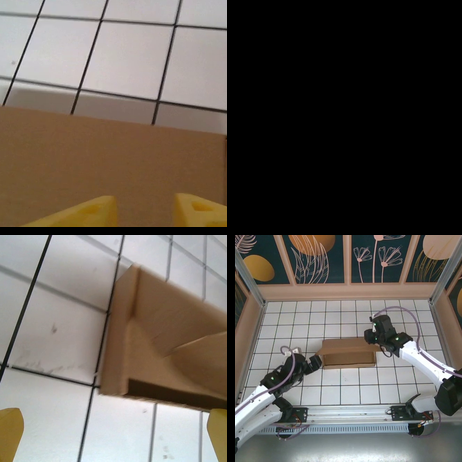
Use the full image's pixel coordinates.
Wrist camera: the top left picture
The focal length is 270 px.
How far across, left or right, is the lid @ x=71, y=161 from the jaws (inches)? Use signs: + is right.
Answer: -2
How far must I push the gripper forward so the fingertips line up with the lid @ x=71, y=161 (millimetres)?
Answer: 116
